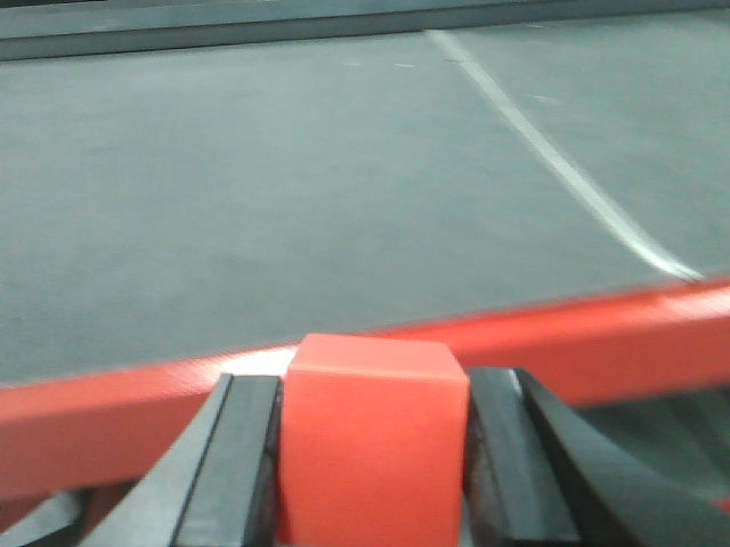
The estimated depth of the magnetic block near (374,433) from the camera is 0.097 metres.
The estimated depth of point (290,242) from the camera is 0.573 metres.
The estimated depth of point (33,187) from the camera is 0.674 metres.
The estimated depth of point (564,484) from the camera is 0.077 metres.
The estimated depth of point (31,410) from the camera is 0.380 metres.
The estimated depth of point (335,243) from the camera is 0.569 metres.
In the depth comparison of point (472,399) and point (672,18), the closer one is point (472,399).
